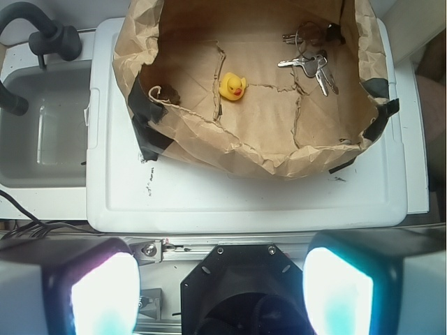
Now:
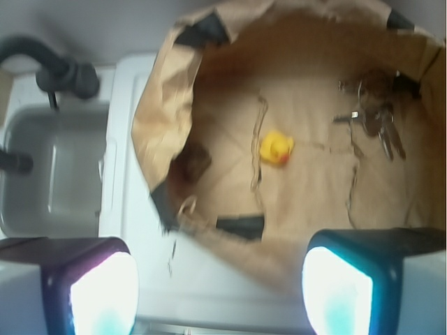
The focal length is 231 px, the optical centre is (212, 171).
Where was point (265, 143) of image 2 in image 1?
[222, 82]
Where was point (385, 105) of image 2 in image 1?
[320, 51]
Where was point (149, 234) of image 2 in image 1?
[130, 164]
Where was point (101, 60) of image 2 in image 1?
[84, 27]
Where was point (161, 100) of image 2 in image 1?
[135, 32]
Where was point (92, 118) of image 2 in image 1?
[76, 77]
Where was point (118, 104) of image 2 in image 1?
[99, 58]
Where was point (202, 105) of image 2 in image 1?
[170, 56]
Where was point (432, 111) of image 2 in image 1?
[353, 48]
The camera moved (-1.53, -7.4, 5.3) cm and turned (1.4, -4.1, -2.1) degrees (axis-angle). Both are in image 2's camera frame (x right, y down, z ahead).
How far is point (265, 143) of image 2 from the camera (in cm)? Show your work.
Match in image 1: (222, 82)
Lens distortion: small
Corrected for the turn = (222, 82) rotated by (-1.4, 4.1, 2.1) degrees = (242, 89)
Shift in y = 89 − 143 = -54 px
Pixels from centre = 89 − 171 = -82 px
Depth = (focal length × move down − pixels from centre × move ahead) / shift = (231 × (-7.4) − (-82) × 5.3) / (-54) = (-1709.4 − (-434.6)) / (-54) = -1274.8 / (-54) = 23.6 cm
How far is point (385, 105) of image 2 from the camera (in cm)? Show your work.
Match in image 1: (320, 51)
Lens distortion: too large to triangulate
Estimated depth ≈ 23.2 cm
